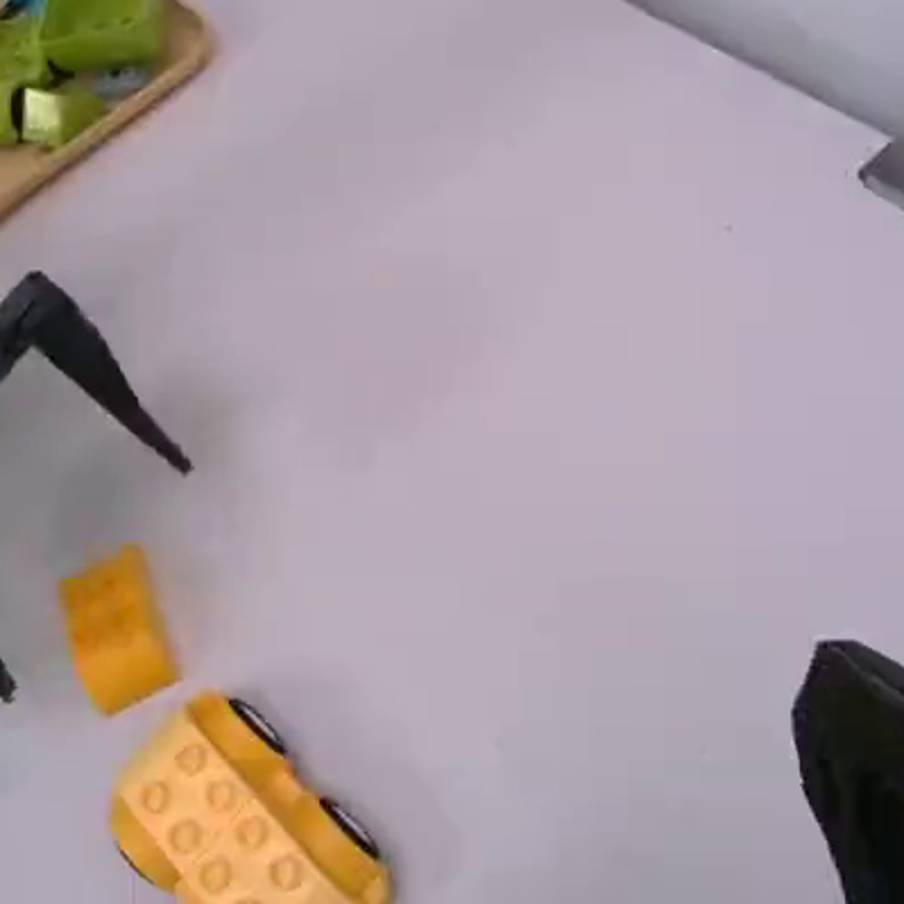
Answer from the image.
Question: how far do my fingers have to go to hit the yellow car, each way
[centimetres] No need to be exact.
Answer: 5 cm left, 18 cm down, 12 cm forward.

Question: To get my fingers lined up with the yellow plastic block located at (125, 664), which way and how far do I move sideways in centimetres? No need to be exact.
Answer: 10 cm left.

Question: How far ahead, along the approach direction, is the yellow plastic block located at (125, 664) from the gripper fingers in centimetres? No need to be exact.
Answer: 18 cm.

